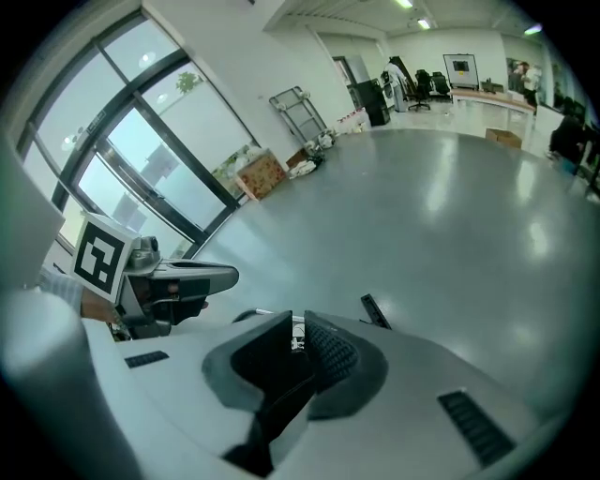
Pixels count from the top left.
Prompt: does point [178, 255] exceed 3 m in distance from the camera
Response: no

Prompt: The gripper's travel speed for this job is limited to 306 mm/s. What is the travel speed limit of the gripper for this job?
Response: The gripper's travel speed is limited to 306 mm/s.

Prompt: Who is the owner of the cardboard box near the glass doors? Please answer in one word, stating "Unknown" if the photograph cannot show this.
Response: Unknown

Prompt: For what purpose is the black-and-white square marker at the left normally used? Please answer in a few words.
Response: Visual tracking and pose estimation

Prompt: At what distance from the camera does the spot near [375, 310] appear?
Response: It's about 0.504 m away.

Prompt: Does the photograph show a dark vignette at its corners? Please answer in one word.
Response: Yes

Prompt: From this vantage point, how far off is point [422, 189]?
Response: Around 0.731 m.

